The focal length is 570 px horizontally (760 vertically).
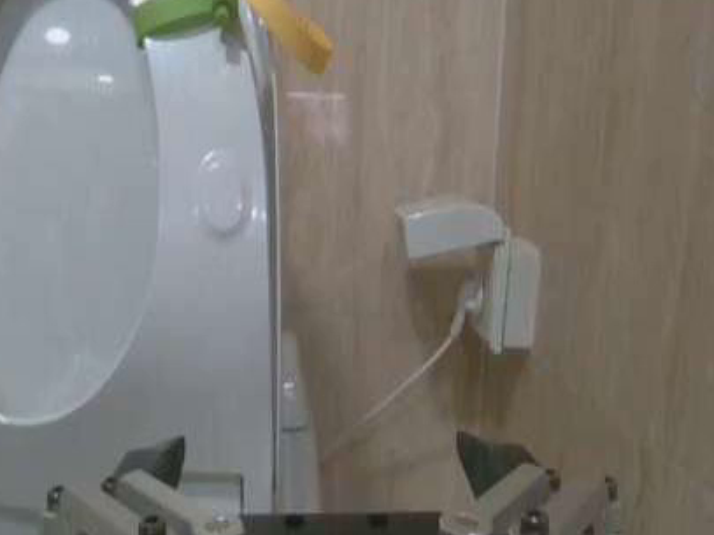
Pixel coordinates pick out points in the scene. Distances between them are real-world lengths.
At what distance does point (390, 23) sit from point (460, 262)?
0.252 metres

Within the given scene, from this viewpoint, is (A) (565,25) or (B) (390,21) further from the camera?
(B) (390,21)

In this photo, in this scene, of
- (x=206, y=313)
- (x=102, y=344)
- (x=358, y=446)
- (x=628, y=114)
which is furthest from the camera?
(x=358, y=446)

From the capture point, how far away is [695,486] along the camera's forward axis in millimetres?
419

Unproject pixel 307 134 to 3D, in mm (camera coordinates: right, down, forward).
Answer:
(-67, -130, 742)

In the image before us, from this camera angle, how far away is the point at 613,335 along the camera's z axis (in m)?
0.516

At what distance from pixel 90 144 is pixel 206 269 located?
0.500 feet

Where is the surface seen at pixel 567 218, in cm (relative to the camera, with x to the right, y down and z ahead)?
(20.8, -3.7, 59.4)

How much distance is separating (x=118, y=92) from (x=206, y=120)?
103 millimetres

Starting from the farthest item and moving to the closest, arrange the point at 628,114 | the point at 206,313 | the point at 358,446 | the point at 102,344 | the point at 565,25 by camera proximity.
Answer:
the point at 358,446 → the point at 565,25 → the point at 628,114 → the point at 102,344 → the point at 206,313

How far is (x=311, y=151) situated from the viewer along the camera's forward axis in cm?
74.2

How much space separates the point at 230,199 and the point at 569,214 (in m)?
0.355

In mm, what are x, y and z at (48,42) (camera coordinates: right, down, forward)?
(-260, -142, 455)

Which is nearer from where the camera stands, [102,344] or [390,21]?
[102,344]

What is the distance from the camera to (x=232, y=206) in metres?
0.400

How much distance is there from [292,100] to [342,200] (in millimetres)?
117

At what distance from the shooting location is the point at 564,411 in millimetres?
589

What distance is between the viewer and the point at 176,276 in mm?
391

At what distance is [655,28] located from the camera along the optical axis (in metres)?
0.477

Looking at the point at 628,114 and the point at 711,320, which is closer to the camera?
the point at 711,320

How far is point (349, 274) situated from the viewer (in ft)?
2.448

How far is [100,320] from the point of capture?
452mm

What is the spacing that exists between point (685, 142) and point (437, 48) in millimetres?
382
